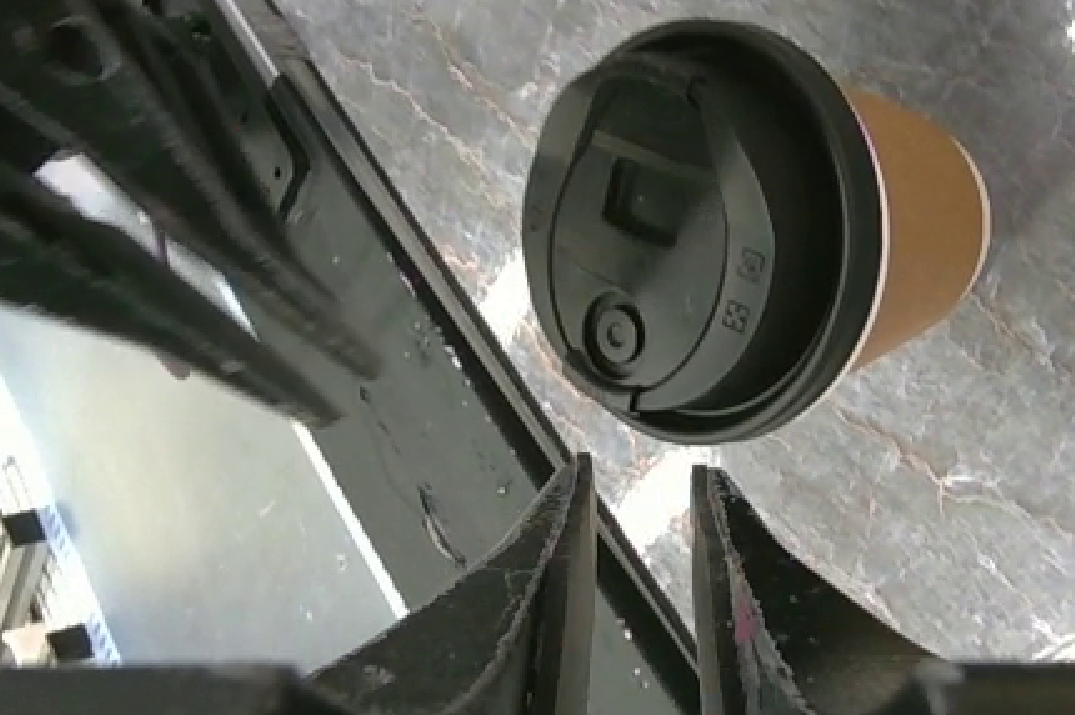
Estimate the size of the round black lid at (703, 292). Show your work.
Real span ≈ 8.5 cm
Opposite edges: (703, 21), (703, 441)
Span in the image = 441 - 21 = 420 px
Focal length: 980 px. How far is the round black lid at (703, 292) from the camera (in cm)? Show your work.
Depth = focal length × real span / span in the image = 980 × 8.5 / 420 = 19.8 cm
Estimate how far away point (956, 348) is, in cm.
27.3
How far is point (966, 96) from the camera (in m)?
0.261
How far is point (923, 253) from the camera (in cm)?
21.1
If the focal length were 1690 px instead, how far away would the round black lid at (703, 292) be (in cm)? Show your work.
Depth = focal length × real span / span in the image = 1690 × 8.5 / 420 = 34.2 cm
